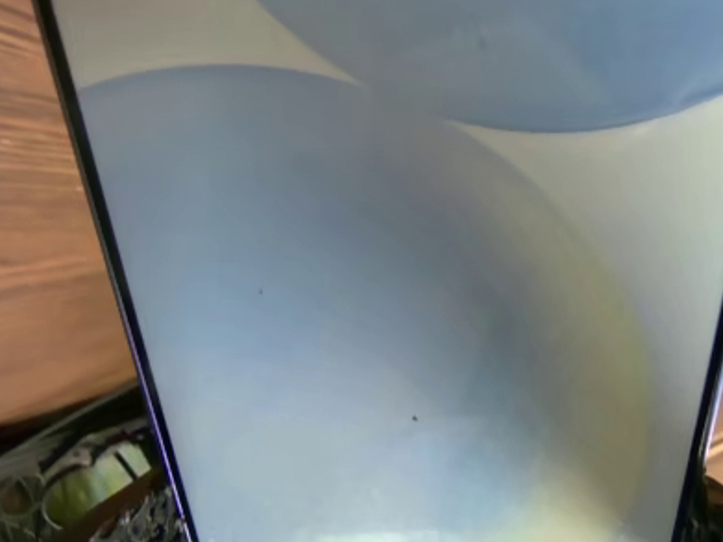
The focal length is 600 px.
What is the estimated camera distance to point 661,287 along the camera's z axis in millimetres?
67

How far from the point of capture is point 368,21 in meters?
0.063

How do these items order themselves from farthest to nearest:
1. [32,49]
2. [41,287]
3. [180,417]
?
[41,287] > [32,49] > [180,417]

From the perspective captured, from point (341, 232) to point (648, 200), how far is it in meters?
0.036

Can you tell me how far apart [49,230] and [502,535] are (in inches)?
9.26

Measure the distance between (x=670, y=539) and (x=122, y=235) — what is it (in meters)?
0.084

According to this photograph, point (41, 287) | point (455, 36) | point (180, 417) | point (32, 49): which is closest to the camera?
point (455, 36)

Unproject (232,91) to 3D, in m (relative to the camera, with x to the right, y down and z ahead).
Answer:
(-0.014, -0.019, 0.068)

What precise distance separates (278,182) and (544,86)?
3.2 cm

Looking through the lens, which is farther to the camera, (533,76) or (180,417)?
(180,417)

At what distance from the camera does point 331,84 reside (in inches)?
2.61

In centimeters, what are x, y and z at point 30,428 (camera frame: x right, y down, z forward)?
(-22.4, 10.8, 44.0)

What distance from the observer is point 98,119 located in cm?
7.1

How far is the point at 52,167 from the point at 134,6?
18.4 centimetres

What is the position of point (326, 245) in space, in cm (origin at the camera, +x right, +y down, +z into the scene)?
(-0.4, -0.3, 7.3)

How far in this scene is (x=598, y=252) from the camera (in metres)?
0.067

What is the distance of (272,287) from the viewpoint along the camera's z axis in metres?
0.076

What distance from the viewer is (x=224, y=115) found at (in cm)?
6.9

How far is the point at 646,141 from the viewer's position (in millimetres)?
62

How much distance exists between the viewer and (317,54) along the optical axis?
65 mm

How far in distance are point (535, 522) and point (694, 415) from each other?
28 mm

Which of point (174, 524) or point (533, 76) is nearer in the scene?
point (533, 76)
